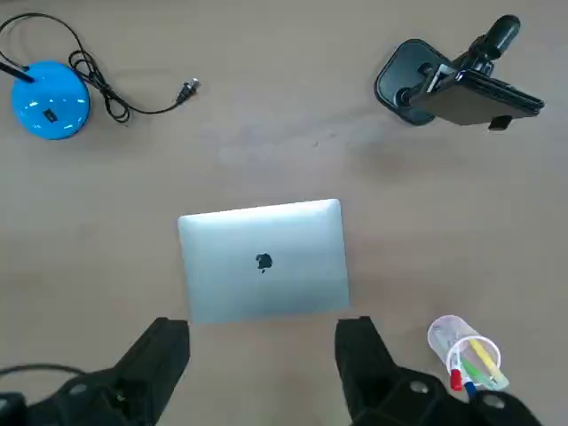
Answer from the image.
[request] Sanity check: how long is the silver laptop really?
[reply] It's 11.9 inches long.
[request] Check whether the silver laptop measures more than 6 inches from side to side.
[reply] yep
